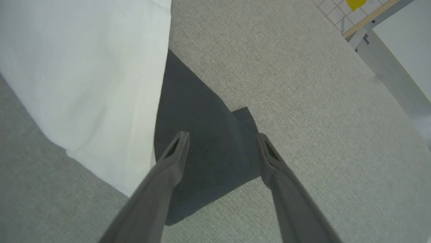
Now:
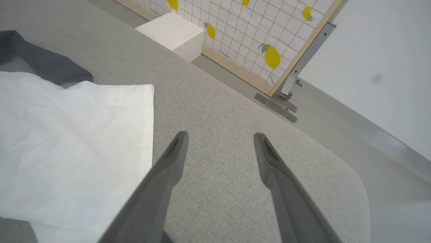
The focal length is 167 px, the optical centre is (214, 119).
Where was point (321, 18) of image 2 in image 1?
out of view
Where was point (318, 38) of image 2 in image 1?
out of view
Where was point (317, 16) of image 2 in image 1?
out of view
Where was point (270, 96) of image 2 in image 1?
hidden
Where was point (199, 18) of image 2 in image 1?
out of view
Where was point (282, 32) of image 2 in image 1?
out of view
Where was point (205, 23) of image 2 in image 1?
out of view
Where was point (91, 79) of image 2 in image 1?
out of view
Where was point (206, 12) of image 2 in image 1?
out of view
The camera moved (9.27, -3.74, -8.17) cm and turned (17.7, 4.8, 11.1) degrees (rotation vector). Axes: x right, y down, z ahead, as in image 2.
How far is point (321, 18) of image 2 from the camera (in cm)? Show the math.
In image 1: out of view, so can't triangulate
Depth: about 58.5 cm
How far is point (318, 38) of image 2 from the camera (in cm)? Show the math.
In image 1: out of view, so can't triangulate
Depth: about 76.5 cm
